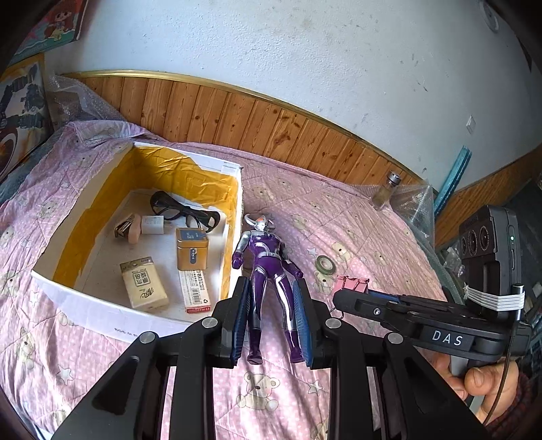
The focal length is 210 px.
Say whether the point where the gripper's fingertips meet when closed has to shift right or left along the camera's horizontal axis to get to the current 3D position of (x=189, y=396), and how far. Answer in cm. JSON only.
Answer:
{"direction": "left", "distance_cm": 2.3}

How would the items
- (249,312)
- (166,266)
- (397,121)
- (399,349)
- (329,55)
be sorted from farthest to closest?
(397,121), (329,55), (166,266), (249,312), (399,349)

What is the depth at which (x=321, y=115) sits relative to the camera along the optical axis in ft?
2.08

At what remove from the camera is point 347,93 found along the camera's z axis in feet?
1.91

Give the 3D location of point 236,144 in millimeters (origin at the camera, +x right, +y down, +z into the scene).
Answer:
(-116, -292, 669)

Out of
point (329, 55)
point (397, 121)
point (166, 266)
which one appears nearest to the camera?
point (166, 266)

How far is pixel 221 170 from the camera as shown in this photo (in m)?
0.38

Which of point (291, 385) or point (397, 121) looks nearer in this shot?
point (291, 385)

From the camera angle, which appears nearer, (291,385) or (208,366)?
(208,366)

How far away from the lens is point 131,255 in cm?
28.4

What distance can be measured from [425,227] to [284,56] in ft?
3.52

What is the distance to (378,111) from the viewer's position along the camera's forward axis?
629 millimetres

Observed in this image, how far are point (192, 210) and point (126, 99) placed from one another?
511 mm

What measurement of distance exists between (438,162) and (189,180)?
118.7 centimetres

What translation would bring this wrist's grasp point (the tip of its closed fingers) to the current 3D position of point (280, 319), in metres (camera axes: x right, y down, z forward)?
(0.016, 0.110, 0.182)

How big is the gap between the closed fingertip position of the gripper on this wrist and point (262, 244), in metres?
0.03

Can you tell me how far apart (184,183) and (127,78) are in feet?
1.59

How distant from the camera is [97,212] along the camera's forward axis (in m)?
0.24

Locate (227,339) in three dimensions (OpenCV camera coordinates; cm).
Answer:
(-1.7, 4.3, 7.3)

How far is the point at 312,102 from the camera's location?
1.963 ft

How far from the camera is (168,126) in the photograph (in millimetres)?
572

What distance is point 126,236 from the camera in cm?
29.0

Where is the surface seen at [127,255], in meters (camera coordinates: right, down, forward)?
(-0.233, 0.043, 0.281)

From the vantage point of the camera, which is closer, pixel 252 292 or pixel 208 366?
pixel 208 366

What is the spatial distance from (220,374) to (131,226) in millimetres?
268

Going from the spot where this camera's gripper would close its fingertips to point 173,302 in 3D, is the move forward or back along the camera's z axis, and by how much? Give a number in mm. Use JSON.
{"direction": "forward", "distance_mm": 134}

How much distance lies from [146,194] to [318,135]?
0.59m
